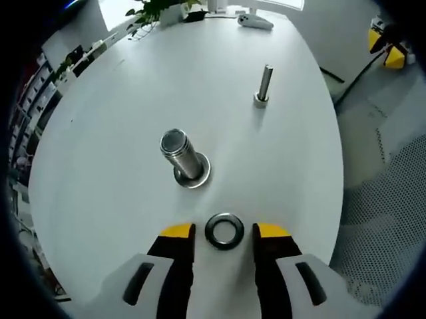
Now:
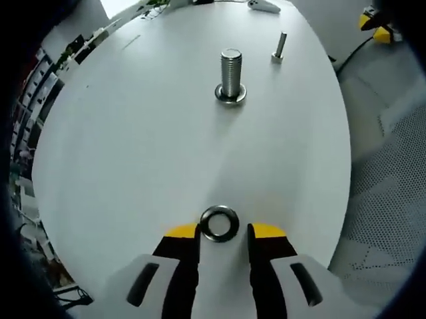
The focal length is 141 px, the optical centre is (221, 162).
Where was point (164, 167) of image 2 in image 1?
[133, 242]
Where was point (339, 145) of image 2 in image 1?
[327, 214]
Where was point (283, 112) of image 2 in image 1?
[259, 187]
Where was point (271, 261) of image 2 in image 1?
on the gripper
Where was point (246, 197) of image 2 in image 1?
[209, 278]
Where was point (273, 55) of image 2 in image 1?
[256, 97]
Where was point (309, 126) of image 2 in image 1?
[292, 200]
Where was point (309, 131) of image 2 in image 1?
[290, 207]
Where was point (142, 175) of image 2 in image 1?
[117, 243]
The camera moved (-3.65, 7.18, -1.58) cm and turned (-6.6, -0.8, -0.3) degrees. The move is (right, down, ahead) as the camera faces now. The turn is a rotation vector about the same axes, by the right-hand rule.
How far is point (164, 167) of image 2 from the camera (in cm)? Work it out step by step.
In image 1: (133, 242)
Lens distortion: too large to triangulate
Estimated depth ≈ 14.7 cm
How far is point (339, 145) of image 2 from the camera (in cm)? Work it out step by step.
In image 1: (327, 214)
Lens distortion: too large to triangulate
Estimated depth ≈ 14.4 cm
